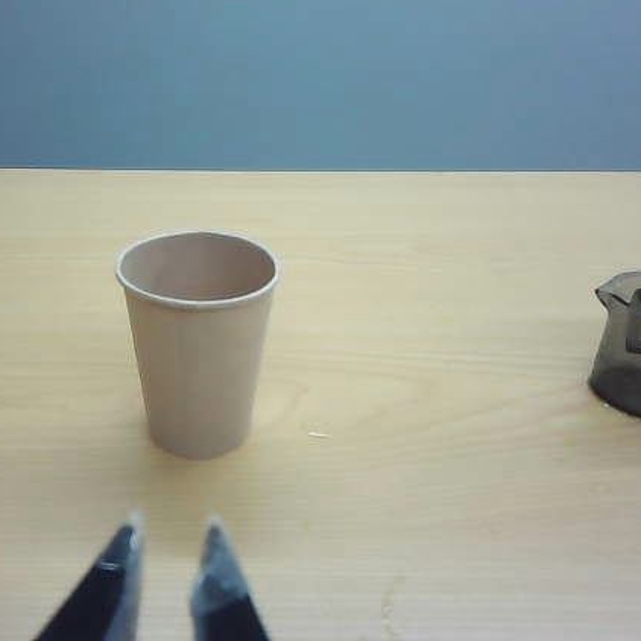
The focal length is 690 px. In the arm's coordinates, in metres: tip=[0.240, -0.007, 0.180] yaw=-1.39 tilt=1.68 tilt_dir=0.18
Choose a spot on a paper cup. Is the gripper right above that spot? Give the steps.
Paper cup: at (198, 284)
Going straight down, the gripper lands: below the picture
Error right in the picture ~ -0.014 m
Error up in the picture ~ 0.247 m
Picture right, in the arm's axes = (cos(yaw), sin(yaw)) = (cos(-1.39), sin(-1.39)) = (0.180, -0.984)
Picture up, in the arm's axes = (-sin(yaw), cos(yaw)) = (0.984, 0.180)
Move = error right * picture right + error up * picture up = -0.014 * (0.180, -0.984) + 0.247 * (0.984, 0.180) = (0.241, 0.058) m
Goal = tip + move = (0.240, -0.007) + (0.241, 0.058) = (0.481, 0.051) m
Length of the move = sqrt(0.241**2 + 0.058**2) = 0.248 m
Lined up (within 0.02 m)? 0.248 >= 0.02, so no
